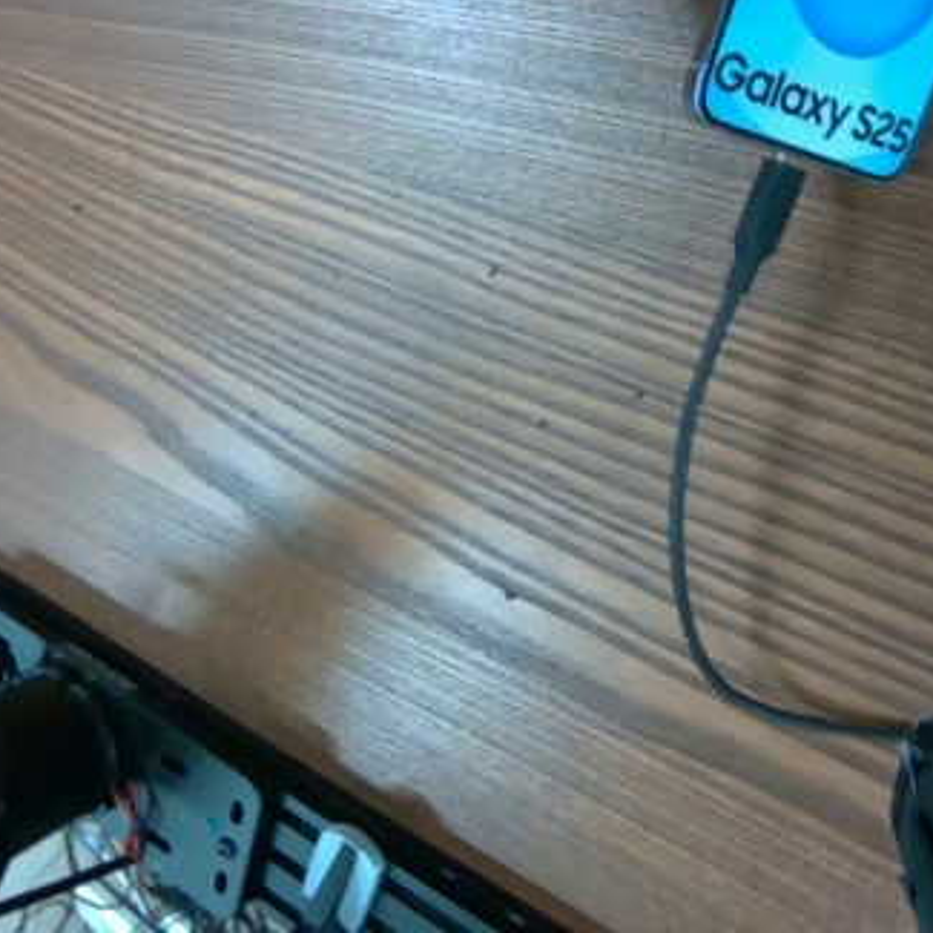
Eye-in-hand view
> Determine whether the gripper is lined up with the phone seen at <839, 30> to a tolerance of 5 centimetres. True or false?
False
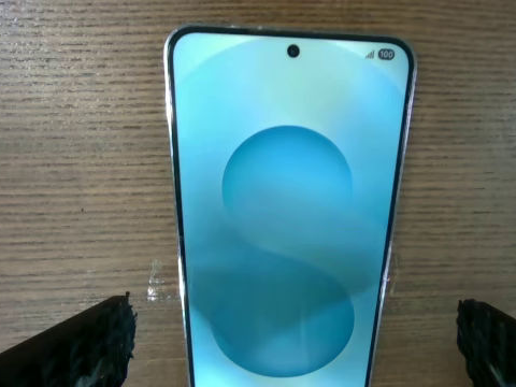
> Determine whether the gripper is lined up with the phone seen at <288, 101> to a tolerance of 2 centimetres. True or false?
False
